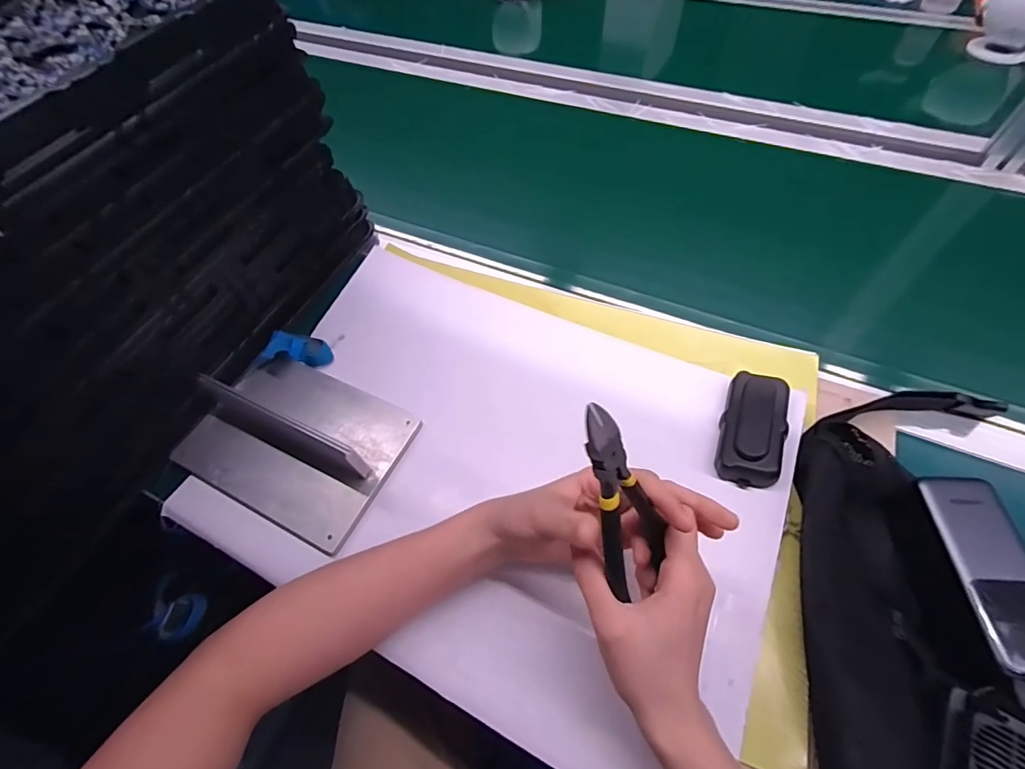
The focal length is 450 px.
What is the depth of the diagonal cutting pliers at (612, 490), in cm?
25.7
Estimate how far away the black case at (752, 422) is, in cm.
40.6
